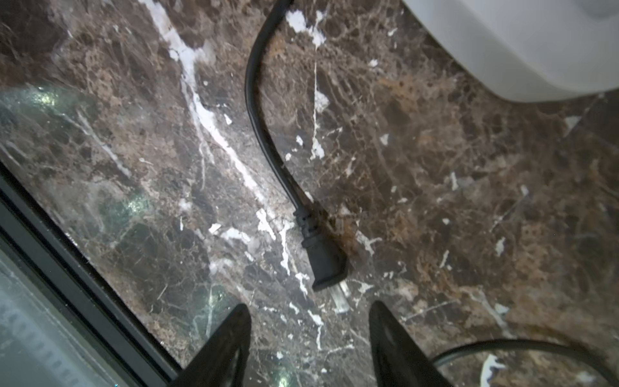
Please find the distance between the black plug at (325, 254) and the gripper's fingertips. Tell me briefly.
=> Around 1.0 in, I'd say.
